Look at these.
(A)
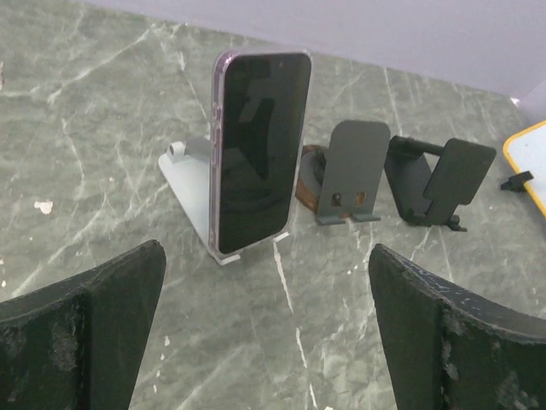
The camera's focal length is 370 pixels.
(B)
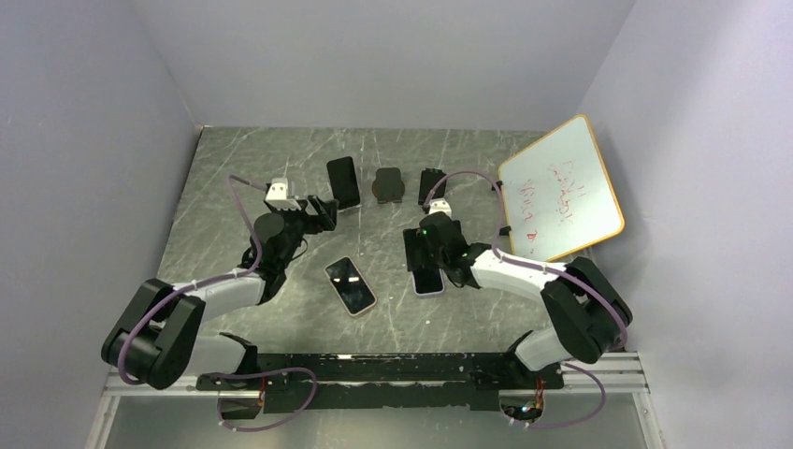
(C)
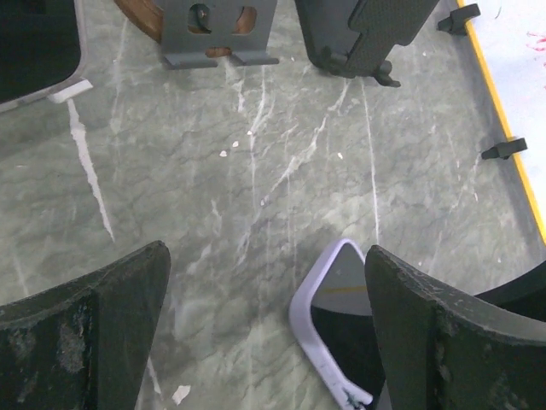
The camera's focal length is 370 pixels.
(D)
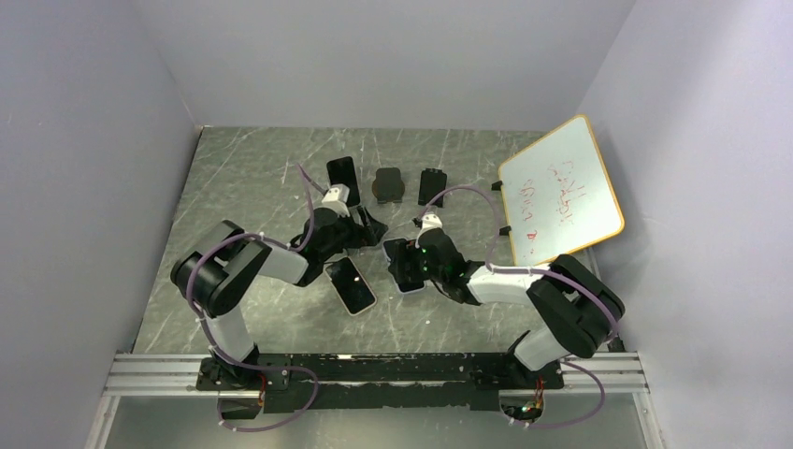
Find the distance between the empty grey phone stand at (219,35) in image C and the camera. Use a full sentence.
In camera coordinates, the empty grey phone stand at (219,35) in image C has a depth of 0.203 m.

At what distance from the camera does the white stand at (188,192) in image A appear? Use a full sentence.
The depth at the white stand at (188,192) in image A is 0.322 m.

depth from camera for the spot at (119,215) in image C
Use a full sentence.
In camera coordinates, the spot at (119,215) in image C has a depth of 0.168 m.

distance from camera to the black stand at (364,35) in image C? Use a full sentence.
The black stand at (364,35) in image C is at a depth of 0.246 m.

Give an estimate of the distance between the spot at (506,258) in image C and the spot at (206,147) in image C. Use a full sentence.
The estimated distance from the spot at (206,147) in image C to the spot at (506,258) in image C is 0.335 m.

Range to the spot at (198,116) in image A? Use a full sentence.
The spot at (198,116) in image A is at a depth of 0.385 m.

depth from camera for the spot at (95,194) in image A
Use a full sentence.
The spot at (95,194) in image A appears at a camera distance of 0.297 m.

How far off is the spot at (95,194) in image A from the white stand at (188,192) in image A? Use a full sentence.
The distance from the white stand at (188,192) in image A to the spot at (95,194) in image A is 0.073 m.

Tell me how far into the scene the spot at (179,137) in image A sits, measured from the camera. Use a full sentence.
Looking through the camera, the spot at (179,137) in image A is about 0.360 m away.

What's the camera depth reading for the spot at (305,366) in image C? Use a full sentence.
Relative to the camera, the spot at (305,366) in image C sits at a depth of 0.206 m.

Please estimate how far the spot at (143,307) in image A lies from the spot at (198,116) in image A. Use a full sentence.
The straight-line distance between the spot at (143,307) in image A and the spot at (198,116) in image A is 0.288 m.

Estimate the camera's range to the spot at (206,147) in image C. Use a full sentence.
The spot at (206,147) in image C is at a depth of 0.202 m.

